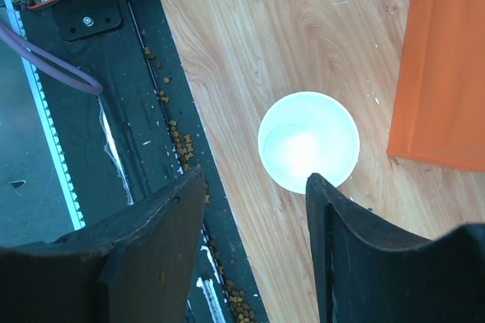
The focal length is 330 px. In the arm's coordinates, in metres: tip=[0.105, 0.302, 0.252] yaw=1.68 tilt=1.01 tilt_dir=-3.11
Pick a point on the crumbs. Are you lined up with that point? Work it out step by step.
Crumbs: pixel (174, 134)
Where the gripper would land if it went straight down: (240, 178)
Error right in the picture ~ -0.078 m
Error up in the picture ~ 0.052 m
Picture right, in the arm's axes = (cos(yaw), sin(yaw)) = (cos(1.68), sin(1.68)) = (-0.109, 0.994)
Picture up, in the arm's axes = (-sin(yaw), cos(yaw)) = (-0.994, -0.109)
Move = error right * picture right + error up * picture up = -0.078 * (-0.109, 0.994) + 0.052 * (-0.994, -0.109) = (-0.043, -0.083) m
New position = tip + move = (0.105, 0.302) + (-0.043, -0.083) = (0.062, 0.219) m
Distance to move = sqrt((-0.043)**2 + (-0.083)**2) = 0.093 m
Lined up (within 0.02 m)? 0.093 >= 0.02, so no
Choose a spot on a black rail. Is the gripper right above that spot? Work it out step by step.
Black rail: pixel (120, 107)
Where the gripper would land if it went straight down: (240, 178)
Error right in the picture ~ -0.137 m
Error up in the picture ~ 0.081 m
Picture right, in the arm's axes = (cos(yaw), sin(yaw)) = (cos(1.68), sin(1.68)) = (-0.109, 0.994)
Picture up, in the arm's axes = (-sin(yaw), cos(yaw)) = (-0.994, -0.109)
Move = error right * picture right + error up * picture up = -0.137 * (-0.109, 0.994) + 0.081 * (-0.994, -0.109) = (-0.066, -0.145) m
New position = tip + move = (0.105, 0.302) + (-0.066, -0.145) = (0.039, 0.157) m
Distance to move = sqrt((-0.066)**2 + (-0.145)**2) = 0.159 m
Lined up (within 0.02 m)? 0.159 >= 0.02, so no
